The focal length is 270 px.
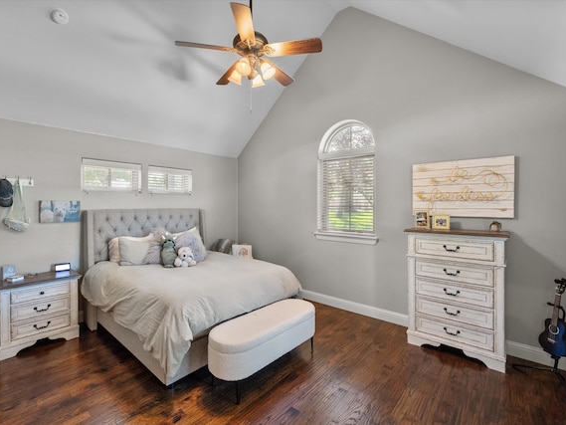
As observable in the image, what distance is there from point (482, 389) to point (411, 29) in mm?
3546

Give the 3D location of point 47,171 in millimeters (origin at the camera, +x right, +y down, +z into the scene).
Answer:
(-2642, -456, 2980)

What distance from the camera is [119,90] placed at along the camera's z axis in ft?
10.1

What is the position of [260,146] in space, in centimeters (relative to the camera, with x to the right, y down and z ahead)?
(-40, -112, 467)

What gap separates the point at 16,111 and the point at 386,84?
13.4ft

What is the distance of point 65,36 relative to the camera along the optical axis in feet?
8.00

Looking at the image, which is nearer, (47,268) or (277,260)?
(47,268)

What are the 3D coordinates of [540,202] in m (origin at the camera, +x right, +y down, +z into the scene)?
(2.31, -0.09, 2.52)

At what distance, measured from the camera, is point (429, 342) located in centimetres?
276

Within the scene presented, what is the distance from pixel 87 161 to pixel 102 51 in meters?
1.30

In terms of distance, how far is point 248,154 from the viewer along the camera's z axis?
4863 millimetres

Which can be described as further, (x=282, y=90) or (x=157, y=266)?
(x=282, y=90)

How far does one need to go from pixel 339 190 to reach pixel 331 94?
1.33 meters

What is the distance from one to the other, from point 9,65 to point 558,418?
518cm

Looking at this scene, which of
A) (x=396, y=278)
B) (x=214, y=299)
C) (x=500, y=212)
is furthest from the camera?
(x=396, y=278)

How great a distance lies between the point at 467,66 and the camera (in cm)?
282

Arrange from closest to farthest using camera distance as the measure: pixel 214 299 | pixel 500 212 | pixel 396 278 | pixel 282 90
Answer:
pixel 214 299 → pixel 500 212 → pixel 396 278 → pixel 282 90

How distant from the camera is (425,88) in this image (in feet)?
10.1

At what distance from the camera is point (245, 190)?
4.94 meters

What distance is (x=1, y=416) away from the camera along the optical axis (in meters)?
1.78

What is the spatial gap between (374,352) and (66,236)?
11.9ft

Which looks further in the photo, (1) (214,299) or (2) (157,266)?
(2) (157,266)

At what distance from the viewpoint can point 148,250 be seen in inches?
126
